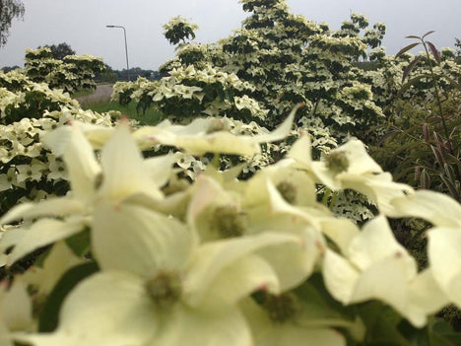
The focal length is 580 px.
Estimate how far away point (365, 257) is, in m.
0.301
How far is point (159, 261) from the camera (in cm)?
29.8
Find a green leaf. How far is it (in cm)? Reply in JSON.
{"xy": [62, 294], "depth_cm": 29.9}
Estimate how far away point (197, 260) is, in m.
0.296
